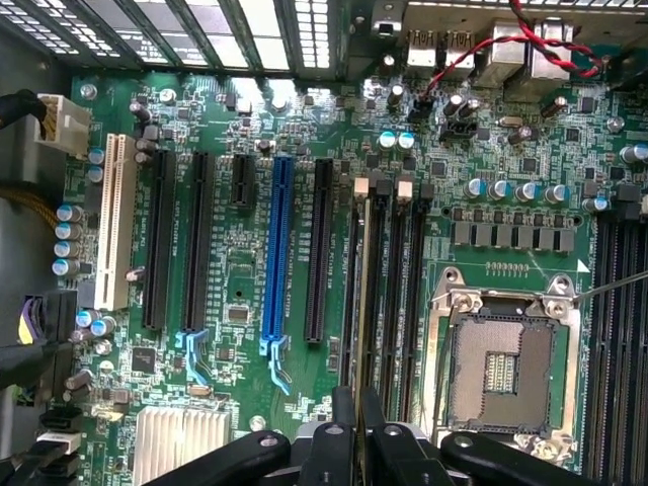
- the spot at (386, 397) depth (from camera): 200 mm.
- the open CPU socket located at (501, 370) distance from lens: 201 mm.
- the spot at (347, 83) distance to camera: 205 mm.
